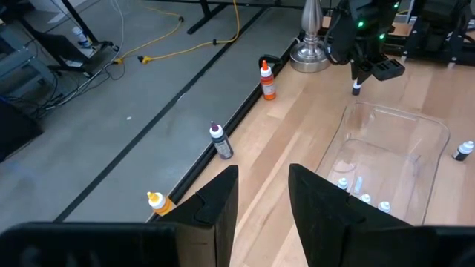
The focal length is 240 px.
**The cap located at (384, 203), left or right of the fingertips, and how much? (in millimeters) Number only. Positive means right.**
+256

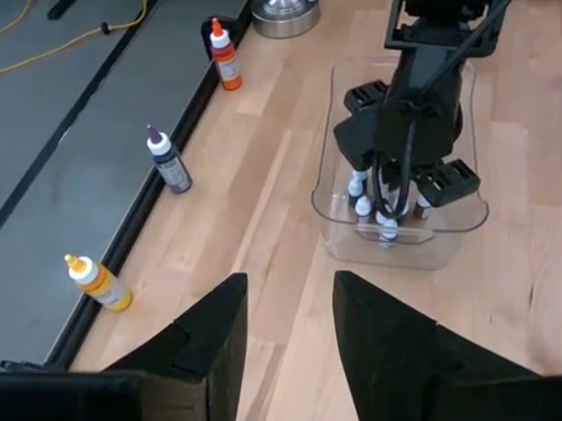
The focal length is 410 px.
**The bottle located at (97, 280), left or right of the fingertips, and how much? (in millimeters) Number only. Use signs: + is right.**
-187

